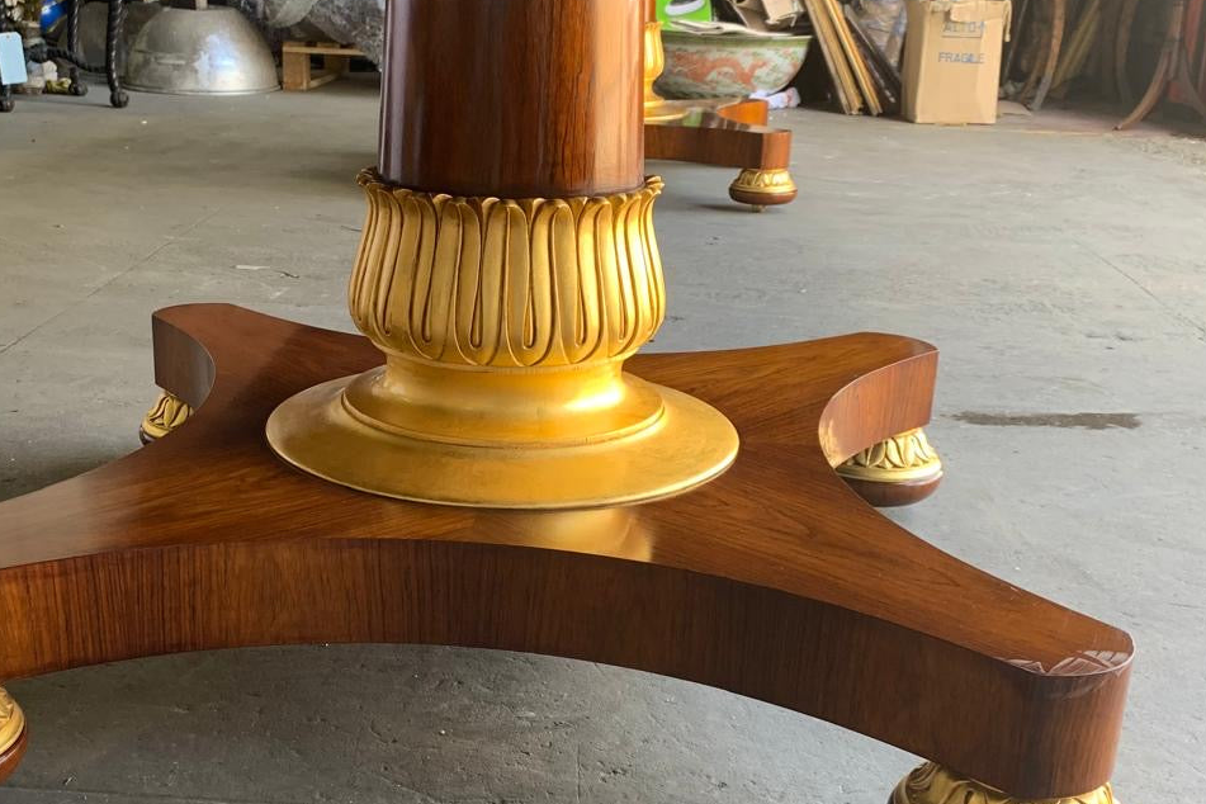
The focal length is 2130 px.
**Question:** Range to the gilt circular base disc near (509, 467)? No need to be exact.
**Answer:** Around 194 cm.

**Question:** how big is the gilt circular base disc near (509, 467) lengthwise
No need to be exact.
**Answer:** Around 43 cm.

